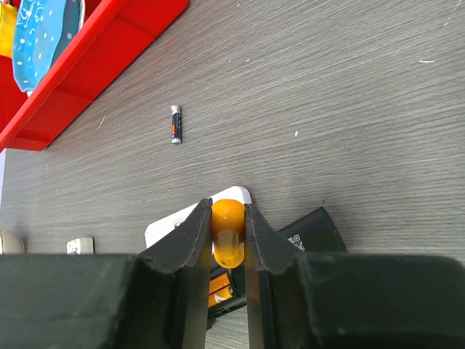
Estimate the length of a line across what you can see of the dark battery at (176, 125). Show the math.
Real size ~ 4.2 cm
Endpoints: (176, 105), (176, 143)
Apparent size = 143 - 105 = 38 px
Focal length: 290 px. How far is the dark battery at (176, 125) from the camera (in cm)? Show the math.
Distance = focal length * real size / apparent size = 290 * 4.2 / 38 = 32.1 cm
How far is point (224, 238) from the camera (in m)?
0.131
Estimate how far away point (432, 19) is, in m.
0.181
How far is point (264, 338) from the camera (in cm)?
6.3
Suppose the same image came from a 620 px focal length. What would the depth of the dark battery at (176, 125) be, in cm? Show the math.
Distance = focal length * real size / apparent size = 620 * 4.2 / 38 = 68.5 cm
